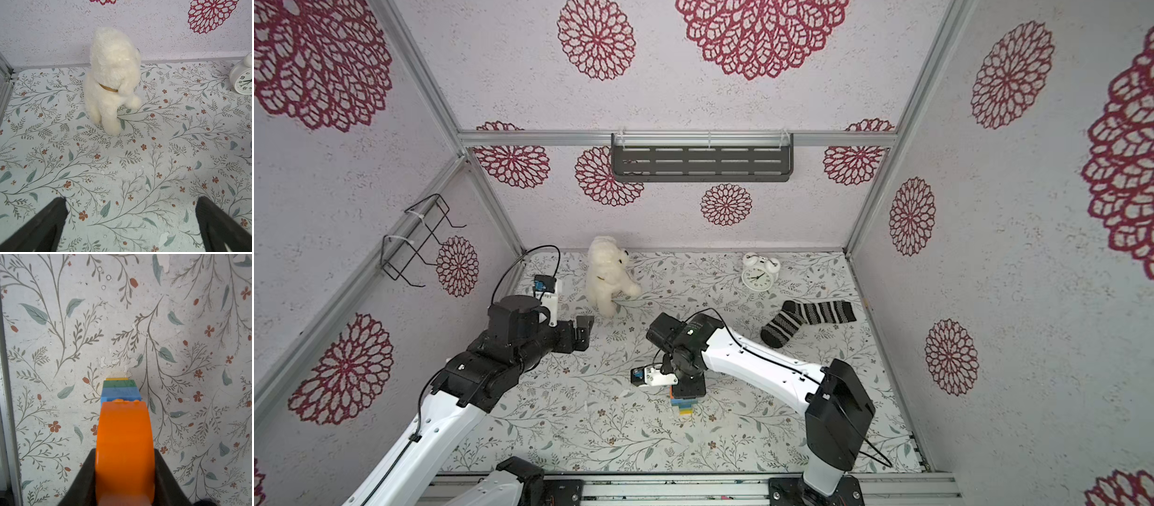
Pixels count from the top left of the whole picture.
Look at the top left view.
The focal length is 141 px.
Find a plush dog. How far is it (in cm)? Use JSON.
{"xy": [113, 81], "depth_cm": 28.1}
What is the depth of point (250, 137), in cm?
42.5
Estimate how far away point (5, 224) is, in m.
0.288
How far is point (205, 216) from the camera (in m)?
0.085
